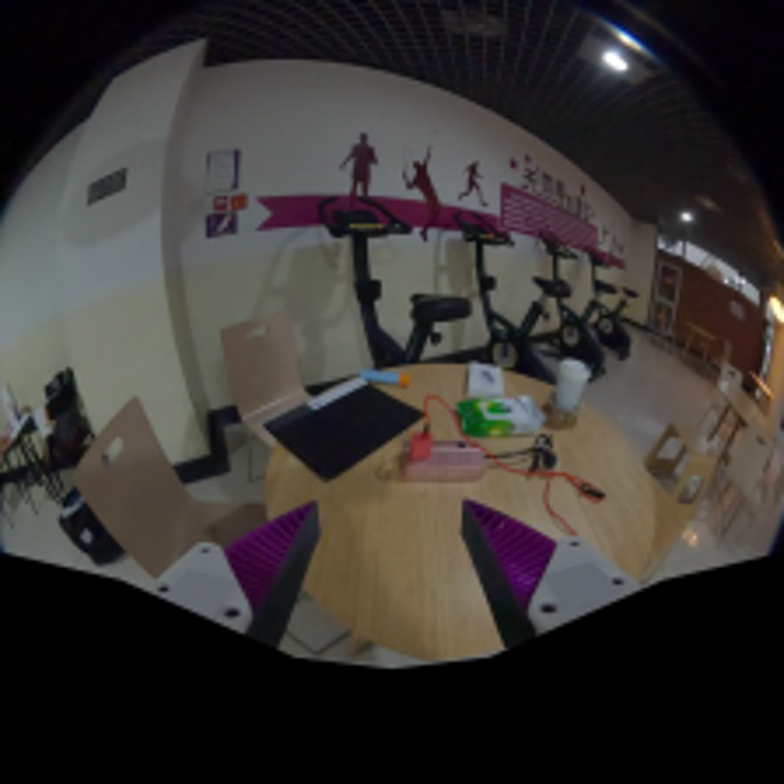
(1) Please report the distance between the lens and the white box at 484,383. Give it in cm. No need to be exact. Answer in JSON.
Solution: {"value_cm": 87}
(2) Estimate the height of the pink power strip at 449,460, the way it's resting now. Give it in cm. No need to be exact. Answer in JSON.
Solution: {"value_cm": 3}
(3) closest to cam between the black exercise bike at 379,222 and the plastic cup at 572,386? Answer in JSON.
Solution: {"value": "plastic cup"}
